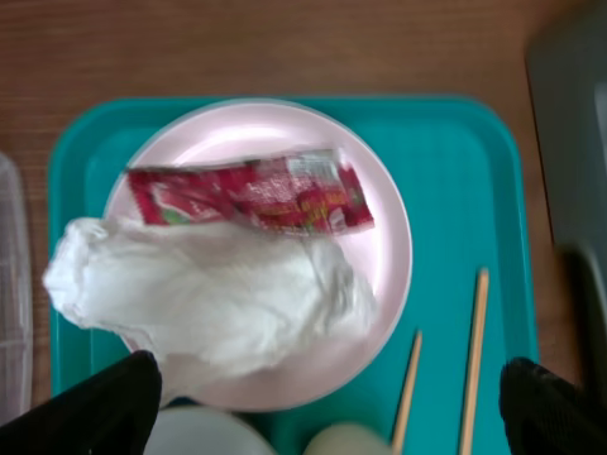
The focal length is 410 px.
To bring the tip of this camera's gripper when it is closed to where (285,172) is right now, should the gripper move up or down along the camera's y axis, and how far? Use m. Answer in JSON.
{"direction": "up", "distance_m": 0.068}

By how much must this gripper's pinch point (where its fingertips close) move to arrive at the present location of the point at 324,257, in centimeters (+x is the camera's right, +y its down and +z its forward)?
(0.5, -1.8, 12.2)

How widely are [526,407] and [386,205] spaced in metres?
0.194

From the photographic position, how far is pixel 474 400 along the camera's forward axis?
0.889 feet

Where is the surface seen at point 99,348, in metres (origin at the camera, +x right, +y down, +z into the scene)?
(-0.125, 0.074, 0.260)

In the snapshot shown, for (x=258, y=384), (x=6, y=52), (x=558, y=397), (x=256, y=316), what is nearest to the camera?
(x=558, y=397)

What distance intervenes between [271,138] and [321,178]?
0.045m

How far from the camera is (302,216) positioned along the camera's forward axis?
242 mm

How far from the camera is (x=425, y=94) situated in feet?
0.972

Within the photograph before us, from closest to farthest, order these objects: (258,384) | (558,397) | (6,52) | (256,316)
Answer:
(558,397) < (256,316) < (258,384) < (6,52)

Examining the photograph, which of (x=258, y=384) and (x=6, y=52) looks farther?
(x=6, y=52)

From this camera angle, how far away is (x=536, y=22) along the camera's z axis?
1.018 ft

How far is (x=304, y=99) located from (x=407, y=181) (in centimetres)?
9.1

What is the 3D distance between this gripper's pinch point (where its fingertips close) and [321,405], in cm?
19.1

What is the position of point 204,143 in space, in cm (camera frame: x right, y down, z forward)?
(-6.2, -5.3, 26.3)

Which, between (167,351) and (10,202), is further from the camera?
(10,202)

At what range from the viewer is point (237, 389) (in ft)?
0.816

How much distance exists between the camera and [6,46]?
27.4 centimetres

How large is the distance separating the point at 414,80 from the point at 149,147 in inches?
7.41

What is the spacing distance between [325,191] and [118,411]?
0.187m

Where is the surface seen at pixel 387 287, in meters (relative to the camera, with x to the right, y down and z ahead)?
(0.056, 0.040, 0.270)

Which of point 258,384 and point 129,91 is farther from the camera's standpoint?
point 129,91

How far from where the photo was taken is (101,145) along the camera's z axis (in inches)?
10.54

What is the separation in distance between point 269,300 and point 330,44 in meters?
0.190

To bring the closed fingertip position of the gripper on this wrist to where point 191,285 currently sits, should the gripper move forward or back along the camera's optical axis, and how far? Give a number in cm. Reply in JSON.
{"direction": "forward", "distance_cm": 11.8}

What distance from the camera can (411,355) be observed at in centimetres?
27.4

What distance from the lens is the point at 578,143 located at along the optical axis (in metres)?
0.265
